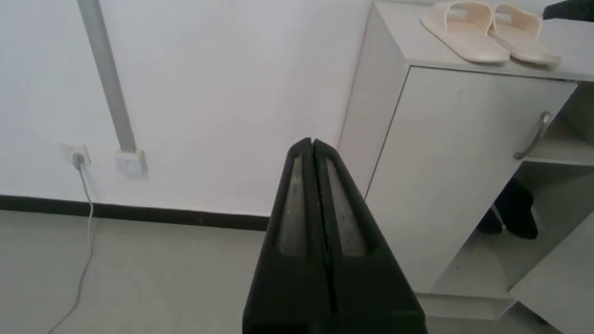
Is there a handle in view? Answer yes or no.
Yes.
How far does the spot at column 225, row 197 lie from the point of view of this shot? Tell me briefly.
97.6 cm.
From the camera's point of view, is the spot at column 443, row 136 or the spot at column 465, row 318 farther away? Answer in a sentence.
I think the spot at column 465, row 318.
